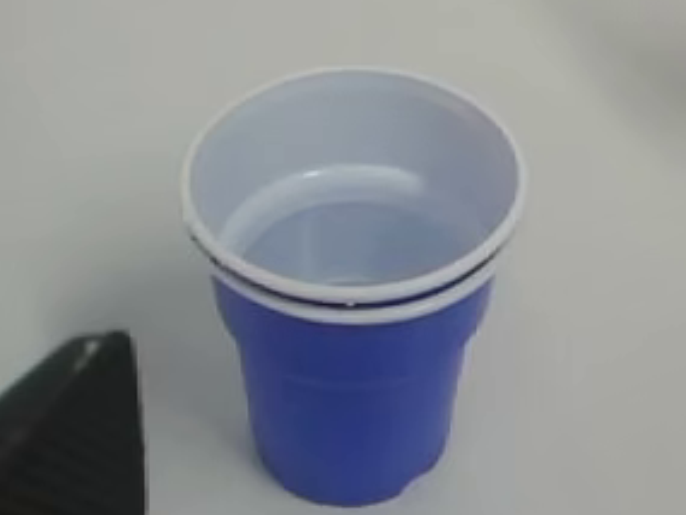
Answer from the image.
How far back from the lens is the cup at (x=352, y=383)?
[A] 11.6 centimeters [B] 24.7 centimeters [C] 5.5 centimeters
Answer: B
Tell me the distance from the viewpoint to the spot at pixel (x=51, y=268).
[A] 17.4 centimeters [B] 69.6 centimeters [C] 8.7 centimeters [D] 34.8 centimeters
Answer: D
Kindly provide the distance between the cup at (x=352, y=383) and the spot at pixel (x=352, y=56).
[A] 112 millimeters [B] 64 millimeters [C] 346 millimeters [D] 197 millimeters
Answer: D
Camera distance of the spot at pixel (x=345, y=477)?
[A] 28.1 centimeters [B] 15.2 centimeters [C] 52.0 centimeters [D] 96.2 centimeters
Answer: A
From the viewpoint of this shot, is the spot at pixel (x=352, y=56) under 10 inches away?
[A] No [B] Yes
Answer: A
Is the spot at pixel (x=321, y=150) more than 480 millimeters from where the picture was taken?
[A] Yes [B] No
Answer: B
